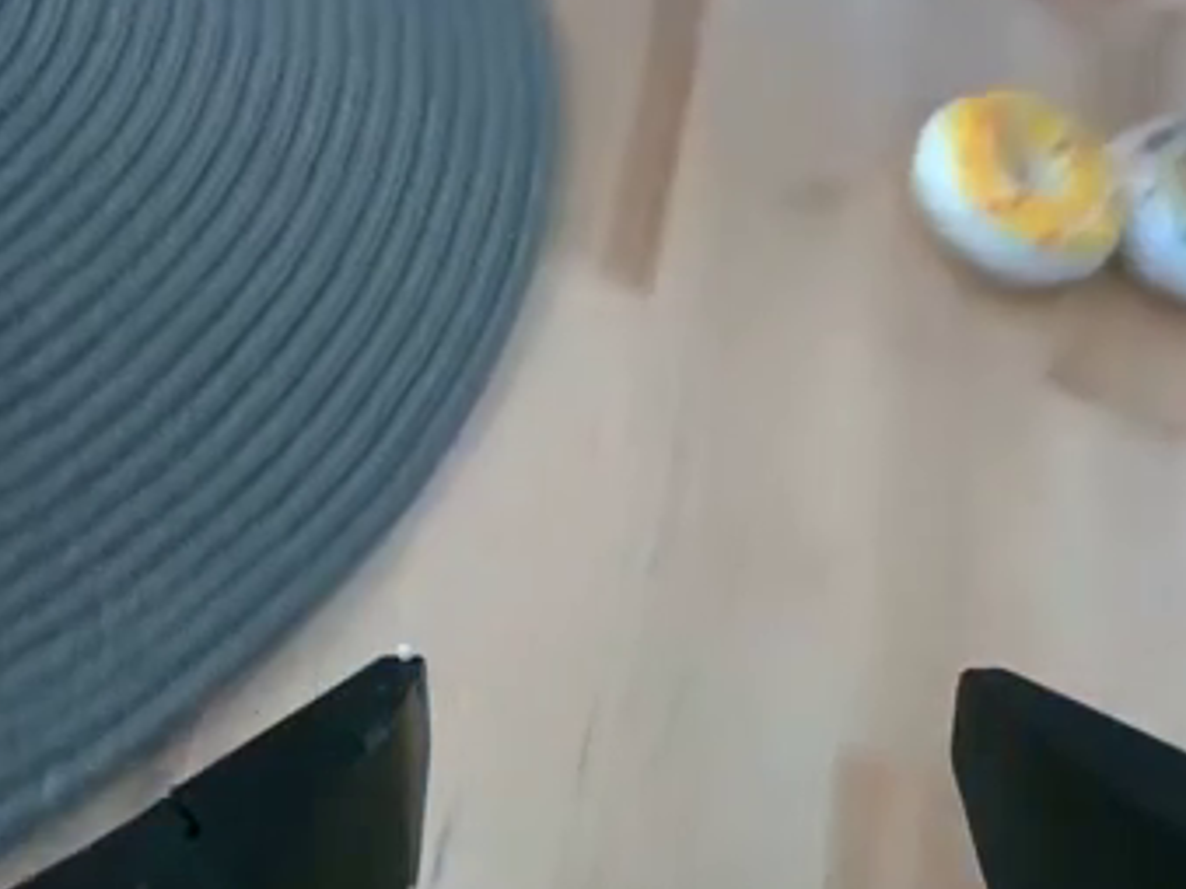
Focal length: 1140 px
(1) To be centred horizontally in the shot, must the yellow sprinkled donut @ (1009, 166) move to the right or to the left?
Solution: left
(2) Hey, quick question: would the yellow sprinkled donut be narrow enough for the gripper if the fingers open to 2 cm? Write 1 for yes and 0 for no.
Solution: 0
